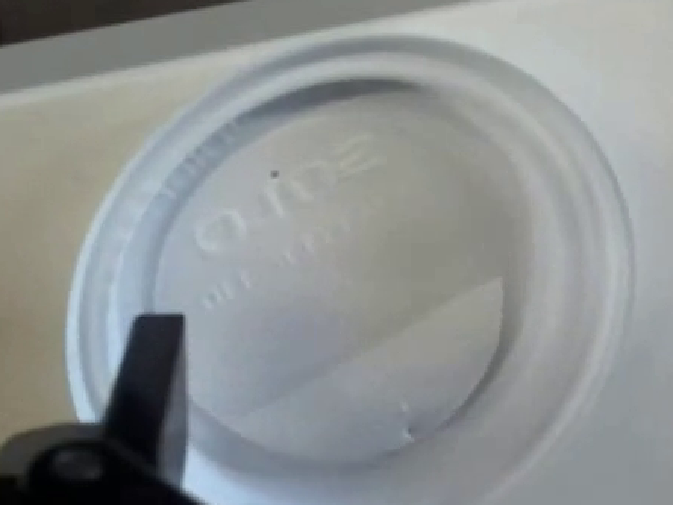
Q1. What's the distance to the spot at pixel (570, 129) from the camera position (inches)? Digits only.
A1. 7.4

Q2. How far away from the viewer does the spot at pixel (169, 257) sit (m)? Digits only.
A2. 0.178

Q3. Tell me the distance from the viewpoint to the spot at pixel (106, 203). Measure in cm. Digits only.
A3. 17.1

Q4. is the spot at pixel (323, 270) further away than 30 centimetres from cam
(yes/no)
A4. no

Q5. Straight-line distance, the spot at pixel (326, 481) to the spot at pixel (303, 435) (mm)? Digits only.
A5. 10

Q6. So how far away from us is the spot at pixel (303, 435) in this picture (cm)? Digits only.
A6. 19.7

